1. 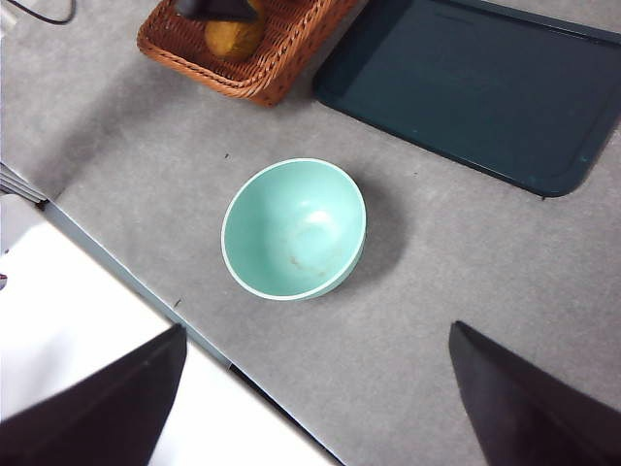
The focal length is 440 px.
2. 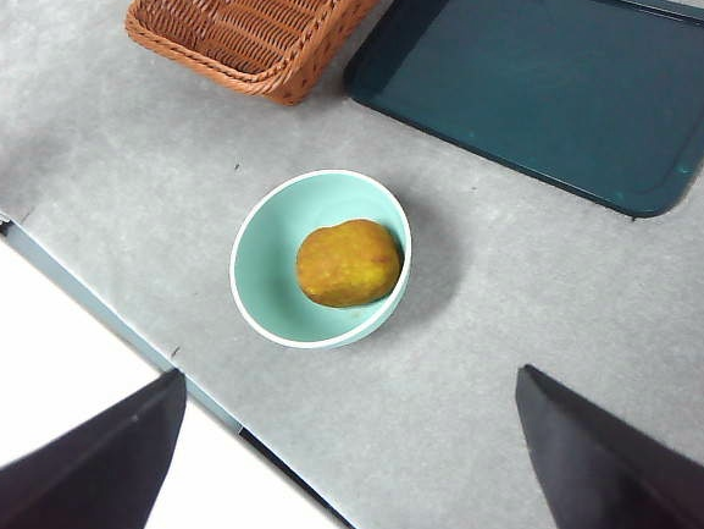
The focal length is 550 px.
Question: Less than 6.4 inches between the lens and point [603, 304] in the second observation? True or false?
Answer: false

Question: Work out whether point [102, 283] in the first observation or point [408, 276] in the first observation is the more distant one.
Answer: I'd go with point [102, 283] in the first observation.

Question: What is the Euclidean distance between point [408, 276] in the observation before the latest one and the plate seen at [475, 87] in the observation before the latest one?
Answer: Just about 7 inches.

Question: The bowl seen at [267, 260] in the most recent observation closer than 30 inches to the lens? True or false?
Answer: true

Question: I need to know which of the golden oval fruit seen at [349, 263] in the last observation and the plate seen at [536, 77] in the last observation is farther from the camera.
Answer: That's the plate.

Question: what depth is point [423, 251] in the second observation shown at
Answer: It's about 15 inches away.

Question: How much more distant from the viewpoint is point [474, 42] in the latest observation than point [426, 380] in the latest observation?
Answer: By about 3 inches.

